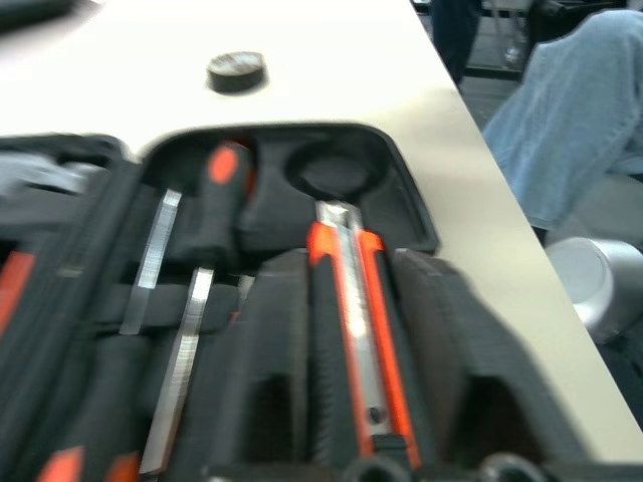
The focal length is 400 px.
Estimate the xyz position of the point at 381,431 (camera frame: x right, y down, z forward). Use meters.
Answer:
(0.012, 0.038, 0.080)

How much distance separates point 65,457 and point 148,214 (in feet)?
0.36

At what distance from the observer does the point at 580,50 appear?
66.1 centimetres

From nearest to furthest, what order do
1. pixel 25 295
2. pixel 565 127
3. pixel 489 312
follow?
pixel 489 312 < pixel 25 295 < pixel 565 127

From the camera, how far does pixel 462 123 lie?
27.7 centimetres

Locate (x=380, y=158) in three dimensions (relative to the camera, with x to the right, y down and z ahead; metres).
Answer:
(0.032, -0.046, 0.216)

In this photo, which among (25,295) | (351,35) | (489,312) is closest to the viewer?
(489,312)

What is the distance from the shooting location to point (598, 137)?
688mm

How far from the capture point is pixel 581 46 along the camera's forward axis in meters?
0.66

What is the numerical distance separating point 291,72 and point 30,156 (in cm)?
21.0

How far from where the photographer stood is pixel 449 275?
0.262ft

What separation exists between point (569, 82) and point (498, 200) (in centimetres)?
61.5

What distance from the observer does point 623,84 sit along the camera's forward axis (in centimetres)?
64.9

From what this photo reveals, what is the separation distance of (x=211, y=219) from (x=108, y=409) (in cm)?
8.6

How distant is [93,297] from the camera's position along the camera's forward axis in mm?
151

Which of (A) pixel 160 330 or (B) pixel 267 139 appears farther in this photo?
(B) pixel 267 139

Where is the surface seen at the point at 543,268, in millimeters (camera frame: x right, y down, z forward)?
(102, 12, 183)

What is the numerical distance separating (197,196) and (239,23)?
1.101ft

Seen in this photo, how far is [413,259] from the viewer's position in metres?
0.09

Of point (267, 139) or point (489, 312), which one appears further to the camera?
point (267, 139)

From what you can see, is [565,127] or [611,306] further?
[565,127]

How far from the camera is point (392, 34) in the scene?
40.8 cm
